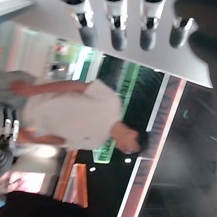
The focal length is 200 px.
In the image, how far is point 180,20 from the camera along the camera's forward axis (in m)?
0.142

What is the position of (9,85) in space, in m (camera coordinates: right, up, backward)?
(-0.504, 0.120, -1.135)

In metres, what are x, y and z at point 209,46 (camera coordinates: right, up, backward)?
(0.034, 0.021, -0.064)

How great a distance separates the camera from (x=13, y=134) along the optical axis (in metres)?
0.575

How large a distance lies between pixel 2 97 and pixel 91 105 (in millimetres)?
448

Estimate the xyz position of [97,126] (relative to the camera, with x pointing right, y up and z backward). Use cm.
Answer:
(-6.1, -10.1, -115.9)

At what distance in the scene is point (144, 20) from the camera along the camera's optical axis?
15.9 cm

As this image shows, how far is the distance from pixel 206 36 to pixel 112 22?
11.7 centimetres

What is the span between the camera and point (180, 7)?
66mm

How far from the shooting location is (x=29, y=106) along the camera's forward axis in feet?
3.686

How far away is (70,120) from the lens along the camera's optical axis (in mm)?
1136

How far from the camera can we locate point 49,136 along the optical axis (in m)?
1.169

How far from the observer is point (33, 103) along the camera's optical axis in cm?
112.3

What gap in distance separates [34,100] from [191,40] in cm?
113.5

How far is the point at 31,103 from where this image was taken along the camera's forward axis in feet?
3.687
